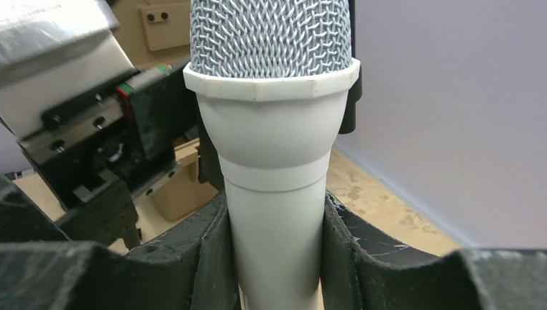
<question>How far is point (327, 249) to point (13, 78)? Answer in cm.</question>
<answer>It comes to 13.0 cm.</answer>
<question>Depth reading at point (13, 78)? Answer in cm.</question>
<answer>Somewhere near 11.5 cm.</answer>
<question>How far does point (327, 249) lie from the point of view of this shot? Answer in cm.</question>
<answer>It's 11.4 cm away.</answer>
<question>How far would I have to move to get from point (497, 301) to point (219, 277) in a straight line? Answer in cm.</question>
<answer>Best guess: 9.2 cm.</answer>
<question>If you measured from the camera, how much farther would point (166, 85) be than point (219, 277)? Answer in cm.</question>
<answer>My estimate is 5.7 cm.</answer>
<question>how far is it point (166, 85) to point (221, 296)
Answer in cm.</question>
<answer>About 10.9 cm.</answer>
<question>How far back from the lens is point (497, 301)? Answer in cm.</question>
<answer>Around 3.2 cm.</answer>
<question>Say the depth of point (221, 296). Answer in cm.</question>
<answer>I'd estimate 11.2 cm.</answer>
